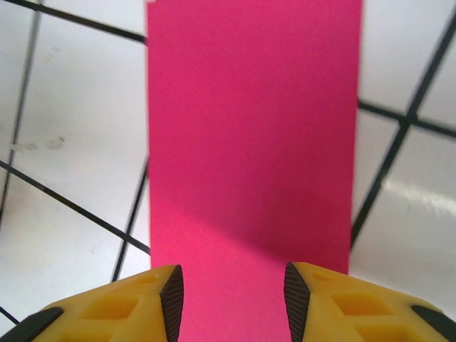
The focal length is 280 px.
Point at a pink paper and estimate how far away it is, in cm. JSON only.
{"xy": [252, 78], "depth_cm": 12.0}
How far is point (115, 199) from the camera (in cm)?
15.3
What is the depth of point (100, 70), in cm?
14.9
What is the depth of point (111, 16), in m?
0.143
